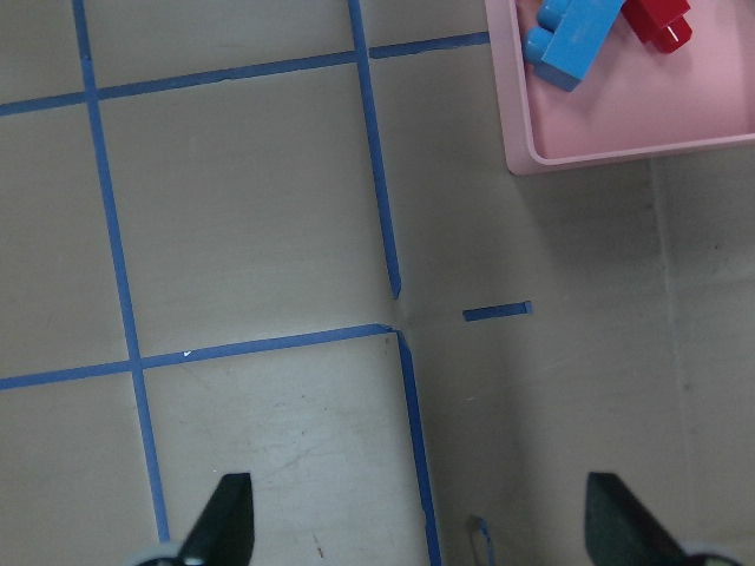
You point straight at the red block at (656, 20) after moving 21 cm right and 24 cm up.
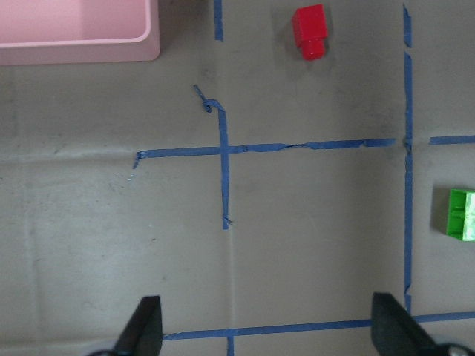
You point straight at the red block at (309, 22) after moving 7 cm right and 21 cm up.
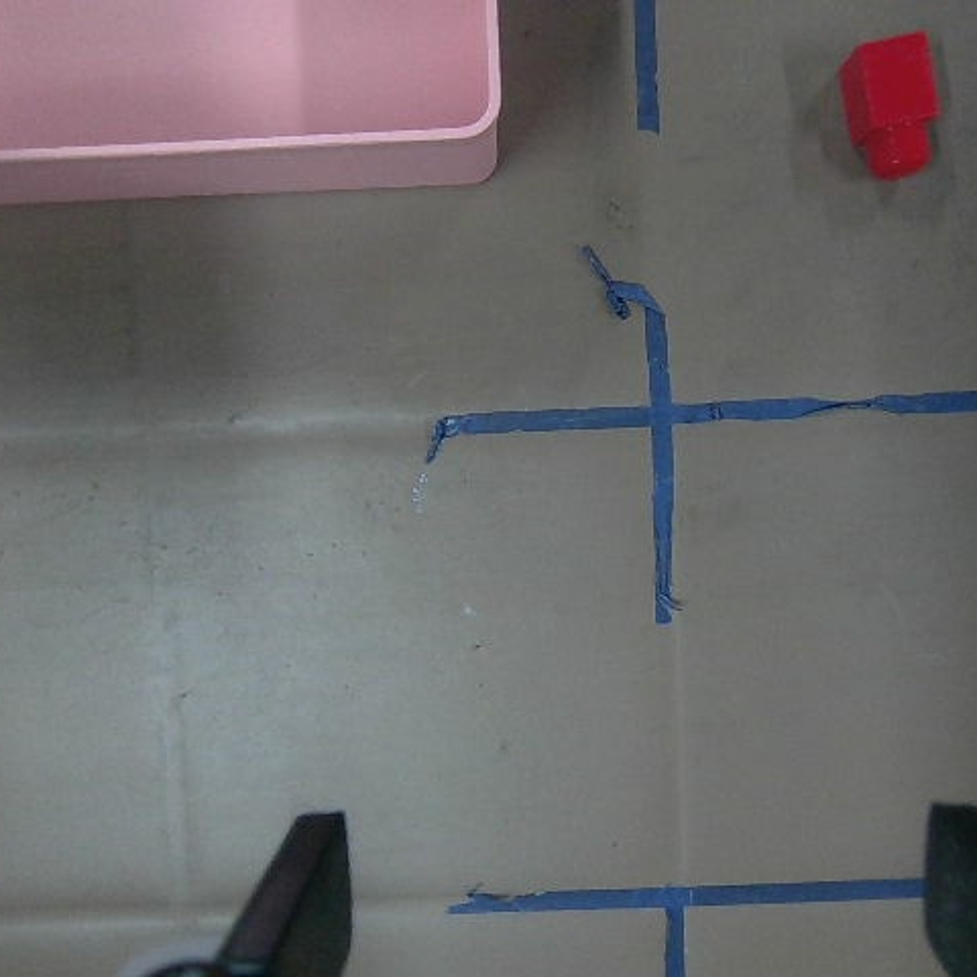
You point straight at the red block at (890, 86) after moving 13 cm right and 20 cm up.
